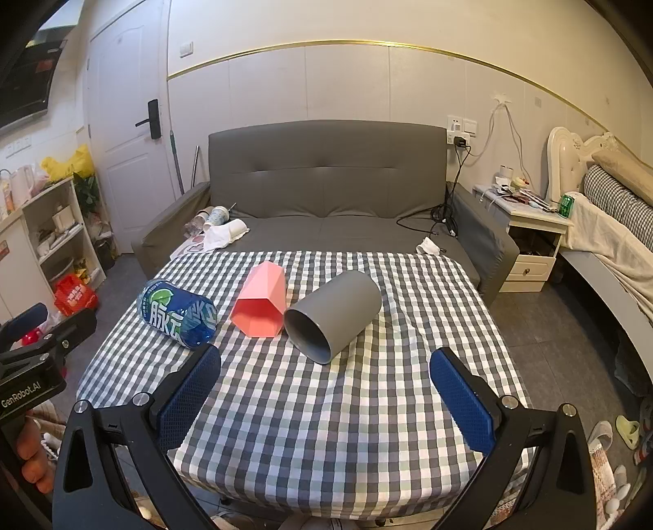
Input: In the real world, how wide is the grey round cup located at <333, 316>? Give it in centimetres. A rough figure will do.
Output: 7 centimetres.
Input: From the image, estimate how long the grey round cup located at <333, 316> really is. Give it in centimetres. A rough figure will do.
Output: 12 centimetres.
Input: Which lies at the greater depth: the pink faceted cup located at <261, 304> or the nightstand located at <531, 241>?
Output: The nightstand.
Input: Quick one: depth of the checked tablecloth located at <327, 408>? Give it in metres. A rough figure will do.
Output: 0.22 metres.
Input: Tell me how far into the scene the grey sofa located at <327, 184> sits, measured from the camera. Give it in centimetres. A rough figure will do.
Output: 109 centimetres.
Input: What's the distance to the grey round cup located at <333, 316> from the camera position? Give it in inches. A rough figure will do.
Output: 10 inches.
